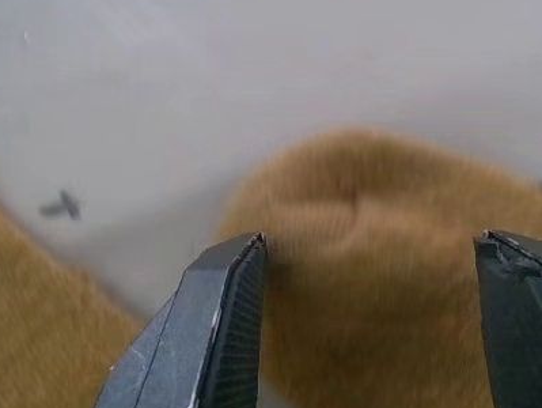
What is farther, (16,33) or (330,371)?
(16,33)

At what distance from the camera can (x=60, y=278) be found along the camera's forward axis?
114mm

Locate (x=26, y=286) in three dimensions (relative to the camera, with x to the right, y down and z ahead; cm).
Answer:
(-4.9, 1.7, 11.2)

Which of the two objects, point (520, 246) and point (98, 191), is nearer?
point (520, 246)

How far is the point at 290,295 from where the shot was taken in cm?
10.4

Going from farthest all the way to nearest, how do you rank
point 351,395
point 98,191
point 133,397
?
point 98,191 > point 351,395 > point 133,397

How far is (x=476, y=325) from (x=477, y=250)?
18 millimetres

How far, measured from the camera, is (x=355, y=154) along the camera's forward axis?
0.113 meters

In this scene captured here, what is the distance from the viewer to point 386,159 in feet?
0.371

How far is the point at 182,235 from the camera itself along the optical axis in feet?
0.399

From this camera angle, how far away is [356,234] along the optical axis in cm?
10.3

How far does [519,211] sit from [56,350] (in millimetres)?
96

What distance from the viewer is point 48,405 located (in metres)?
0.096

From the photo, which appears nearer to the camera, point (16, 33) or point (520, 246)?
point (520, 246)

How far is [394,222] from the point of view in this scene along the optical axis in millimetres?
104

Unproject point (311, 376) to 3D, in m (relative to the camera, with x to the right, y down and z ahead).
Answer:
(0.008, 0.032, 0.100)

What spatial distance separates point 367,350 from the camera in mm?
98

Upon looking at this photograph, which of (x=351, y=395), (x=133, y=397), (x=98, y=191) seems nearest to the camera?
(x=133, y=397)

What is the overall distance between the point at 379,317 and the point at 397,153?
0.037 m

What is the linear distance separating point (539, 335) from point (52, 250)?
9.8cm

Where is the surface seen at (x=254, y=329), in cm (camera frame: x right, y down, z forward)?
(-0.2, 1.9, 8.3)
